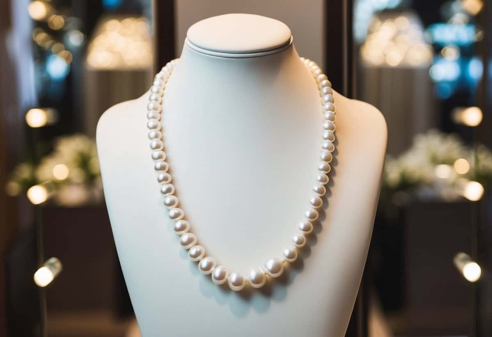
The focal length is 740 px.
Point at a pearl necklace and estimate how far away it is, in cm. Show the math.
Position in the image: (178, 213)
Opposite edges: (239, 289), (300, 57)
Size in the image = sqrt((300 - 239)^2 + (289 - 57)^2) = 240 px
Physical size: about 22.0 cm
Distance = focal length * physical size / size in the image = 740 * 22.0 / 240 = 67.8 cm
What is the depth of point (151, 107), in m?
0.71
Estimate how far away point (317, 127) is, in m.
0.71
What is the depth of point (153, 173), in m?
0.70
